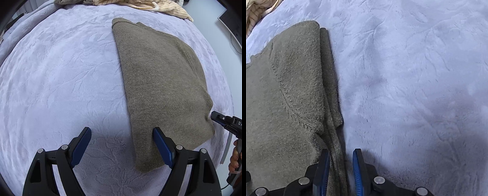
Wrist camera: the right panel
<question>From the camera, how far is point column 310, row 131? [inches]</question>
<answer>Around 5.0 inches</answer>
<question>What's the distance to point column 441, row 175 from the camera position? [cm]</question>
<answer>Around 9.2 centimeters</answer>
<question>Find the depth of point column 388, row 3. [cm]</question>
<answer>Around 15.7 centimeters</answer>
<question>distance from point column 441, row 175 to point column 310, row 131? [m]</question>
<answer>Around 0.126 meters</answer>
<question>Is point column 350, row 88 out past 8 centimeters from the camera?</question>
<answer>Yes</answer>
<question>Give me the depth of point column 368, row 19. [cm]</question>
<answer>Around 16.4 centimeters</answer>
